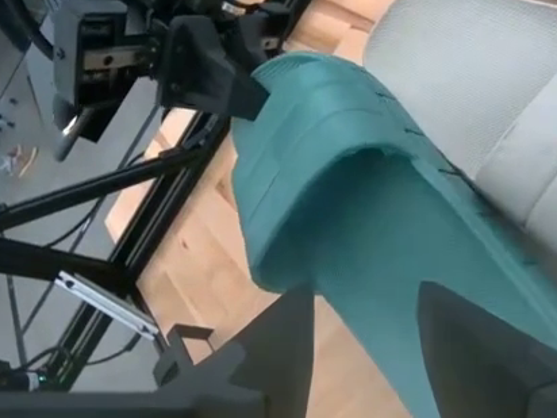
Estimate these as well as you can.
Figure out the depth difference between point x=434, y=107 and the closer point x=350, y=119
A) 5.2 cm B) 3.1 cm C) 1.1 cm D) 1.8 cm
B) 3.1 cm
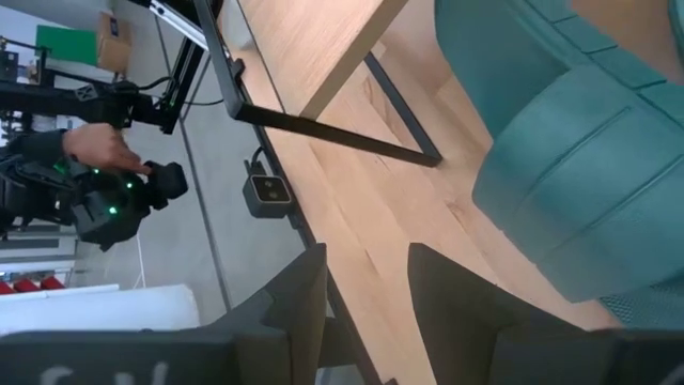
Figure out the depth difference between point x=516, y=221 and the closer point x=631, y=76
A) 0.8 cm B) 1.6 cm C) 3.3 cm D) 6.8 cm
C) 3.3 cm
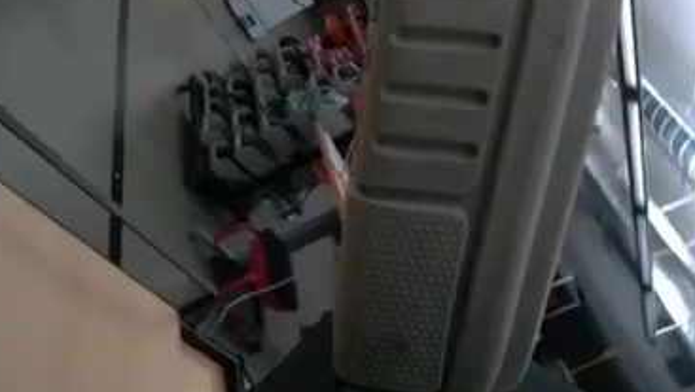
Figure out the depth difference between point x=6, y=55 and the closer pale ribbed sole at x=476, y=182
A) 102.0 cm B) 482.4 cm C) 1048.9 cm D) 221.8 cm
D) 221.8 cm
